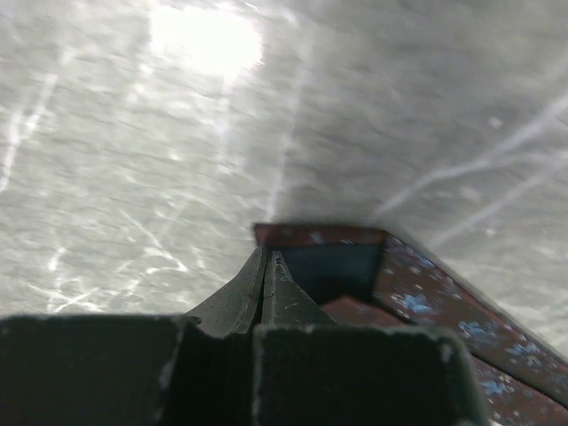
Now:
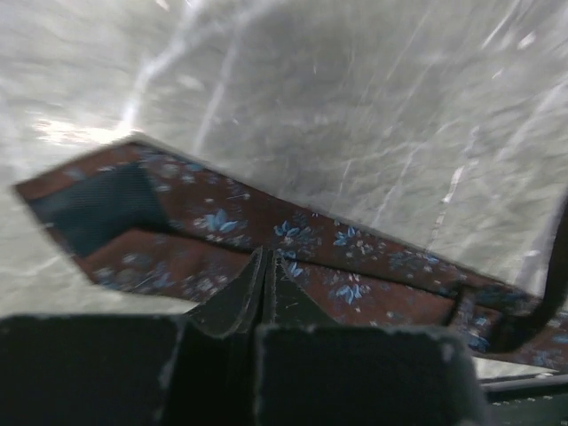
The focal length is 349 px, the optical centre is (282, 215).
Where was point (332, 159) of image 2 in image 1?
[557, 286]
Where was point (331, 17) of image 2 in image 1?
out of view
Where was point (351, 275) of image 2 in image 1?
[502, 375]
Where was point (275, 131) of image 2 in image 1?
[519, 252]
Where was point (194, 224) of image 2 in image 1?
[393, 297]
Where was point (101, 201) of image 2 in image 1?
[325, 262]
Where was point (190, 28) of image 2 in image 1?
[506, 151]
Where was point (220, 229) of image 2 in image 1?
[412, 308]
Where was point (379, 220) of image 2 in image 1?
[560, 341]
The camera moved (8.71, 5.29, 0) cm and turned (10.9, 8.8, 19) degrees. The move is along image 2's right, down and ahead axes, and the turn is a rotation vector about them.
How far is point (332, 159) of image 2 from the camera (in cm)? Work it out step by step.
In image 1: (557, 286)
Lens distortion: small
Without the rotation = (557, 286) rotated by (-10.9, -8.8, -19) degrees = (504, 265)
Parallax in x = 504 − 332 = 172 px
Pixels from centre = 504 − 282 = 222 px
Depth = (focal length × move right − pixels from centre × move ahead) / parallax = (349 × 8.71 − 222 × 0) / 172 = (3039.79 − 0) / 172 = 3039.79 / 172 = 17.7 cm
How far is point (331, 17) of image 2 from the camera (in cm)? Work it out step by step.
In image 1: out of view, so can't triangulate
Depth ≈ 14.2 cm
